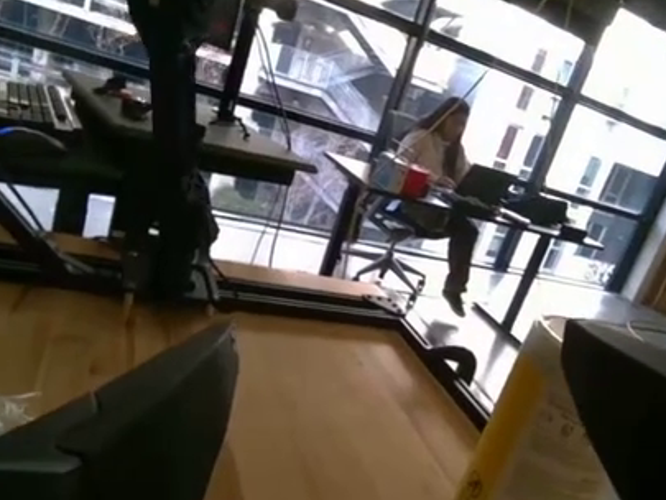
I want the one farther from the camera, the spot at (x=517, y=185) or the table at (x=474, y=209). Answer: The spot at (x=517, y=185).
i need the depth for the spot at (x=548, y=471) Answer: About 41.2 centimeters.
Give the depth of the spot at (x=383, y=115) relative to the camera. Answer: About 372.4 centimeters.
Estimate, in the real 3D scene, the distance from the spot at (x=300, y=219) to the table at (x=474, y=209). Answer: About 123.2 centimeters.
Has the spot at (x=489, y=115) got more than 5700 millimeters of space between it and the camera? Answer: No.
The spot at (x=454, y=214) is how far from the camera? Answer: About 315.8 centimeters.
